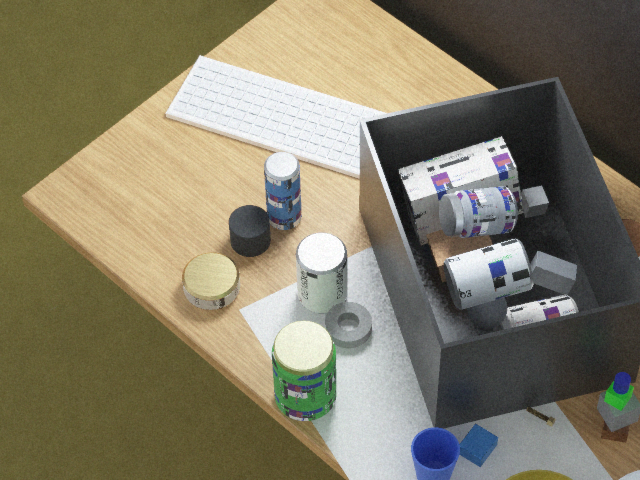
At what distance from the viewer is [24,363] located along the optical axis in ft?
11.77

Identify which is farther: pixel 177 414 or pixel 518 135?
pixel 177 414

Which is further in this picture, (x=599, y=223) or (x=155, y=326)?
(x=155, y=326)

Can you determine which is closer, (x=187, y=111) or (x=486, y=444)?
(x=486, y=444)

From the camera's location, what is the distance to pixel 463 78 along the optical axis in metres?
2.90

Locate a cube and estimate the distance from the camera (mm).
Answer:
(618,398), 2443 mm

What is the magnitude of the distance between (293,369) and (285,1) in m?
0.81

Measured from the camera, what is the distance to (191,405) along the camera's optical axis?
3.53 metres

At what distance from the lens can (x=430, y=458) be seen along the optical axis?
248.8cm

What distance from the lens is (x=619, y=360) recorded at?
249.9 centimetres

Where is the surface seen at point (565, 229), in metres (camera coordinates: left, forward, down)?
(-0.373, 2.718, -0.016)

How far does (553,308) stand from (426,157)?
306mm

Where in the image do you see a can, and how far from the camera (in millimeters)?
(321, 272), 2552 millimeters

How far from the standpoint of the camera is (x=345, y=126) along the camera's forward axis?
2.82 meters

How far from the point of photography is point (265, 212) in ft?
8.81

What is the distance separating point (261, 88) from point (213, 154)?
0.14m

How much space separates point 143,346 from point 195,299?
100.1 centimetres

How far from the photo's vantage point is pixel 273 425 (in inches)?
137.72

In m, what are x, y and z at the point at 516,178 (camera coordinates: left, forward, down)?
(-0.285, 2.601, -0.089)
